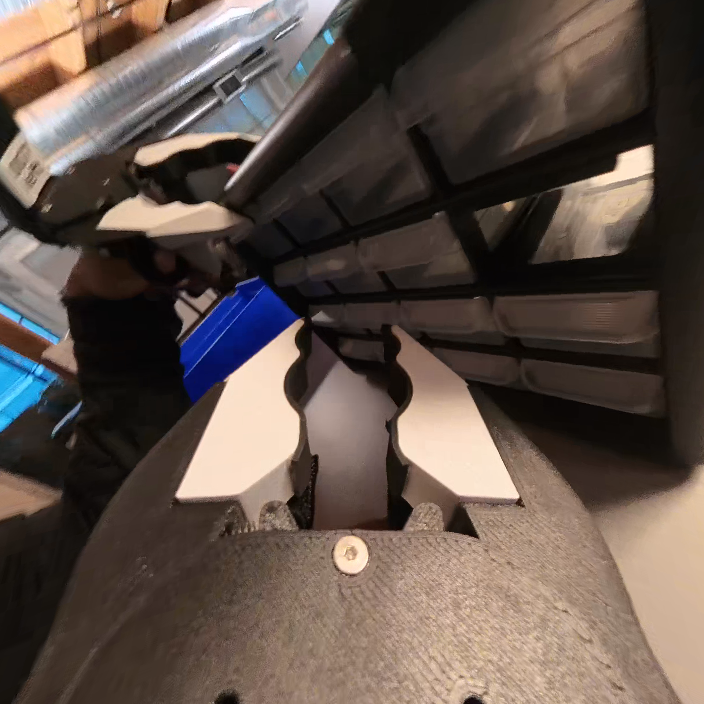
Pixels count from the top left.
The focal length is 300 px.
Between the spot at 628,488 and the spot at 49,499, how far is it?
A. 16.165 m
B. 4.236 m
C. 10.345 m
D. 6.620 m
B
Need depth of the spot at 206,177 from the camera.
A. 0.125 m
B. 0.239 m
B
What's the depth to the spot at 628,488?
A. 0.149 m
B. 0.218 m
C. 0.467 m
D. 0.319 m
A
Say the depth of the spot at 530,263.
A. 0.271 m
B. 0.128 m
B
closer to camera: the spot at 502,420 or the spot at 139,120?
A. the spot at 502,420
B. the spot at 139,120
A
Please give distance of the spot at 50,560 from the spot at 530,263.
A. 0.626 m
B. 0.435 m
B
